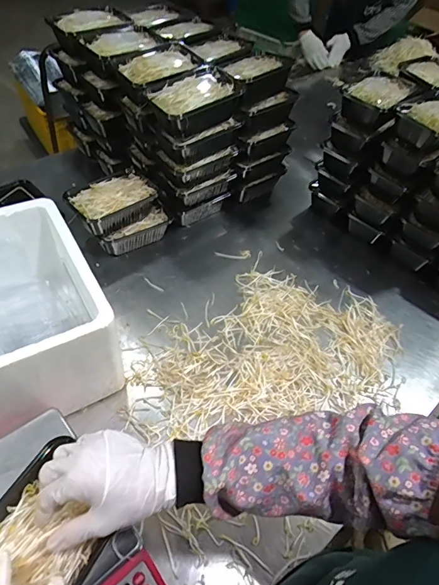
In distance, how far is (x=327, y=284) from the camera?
0.917m

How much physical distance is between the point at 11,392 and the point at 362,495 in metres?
0.449

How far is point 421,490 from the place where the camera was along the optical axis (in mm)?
320

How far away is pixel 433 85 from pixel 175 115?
0.607m

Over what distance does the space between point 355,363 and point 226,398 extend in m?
0.272

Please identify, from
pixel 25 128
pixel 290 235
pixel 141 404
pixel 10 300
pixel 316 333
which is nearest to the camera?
pixel 141 404

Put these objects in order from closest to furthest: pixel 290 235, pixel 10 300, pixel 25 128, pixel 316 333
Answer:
1. pixel 10 300
2. pixel 316 333
3. pixel 290 235
4. pixel 25 128

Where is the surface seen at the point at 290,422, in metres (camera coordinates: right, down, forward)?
(0.070, 0.129, 0.399)

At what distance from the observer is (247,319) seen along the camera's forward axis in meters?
0.829

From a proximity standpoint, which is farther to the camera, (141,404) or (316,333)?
(316,333)

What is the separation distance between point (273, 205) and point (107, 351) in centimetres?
71.1

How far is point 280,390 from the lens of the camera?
2.370 ft

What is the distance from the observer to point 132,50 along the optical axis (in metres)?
0.868

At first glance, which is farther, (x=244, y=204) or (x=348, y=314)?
(x=244, y=204)

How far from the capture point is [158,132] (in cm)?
82.4

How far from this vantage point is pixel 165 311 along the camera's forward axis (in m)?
0.821

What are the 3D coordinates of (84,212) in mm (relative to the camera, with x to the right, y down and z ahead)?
(-269, -158, 800)

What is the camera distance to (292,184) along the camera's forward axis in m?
1.144

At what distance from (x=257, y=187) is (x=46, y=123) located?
4.688 feet

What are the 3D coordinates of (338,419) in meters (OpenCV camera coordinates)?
(0.116, 0.123, 0.392)

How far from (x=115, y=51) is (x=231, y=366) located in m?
0.702

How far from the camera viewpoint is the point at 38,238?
73.8 cm

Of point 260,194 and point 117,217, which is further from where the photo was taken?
point 260,194
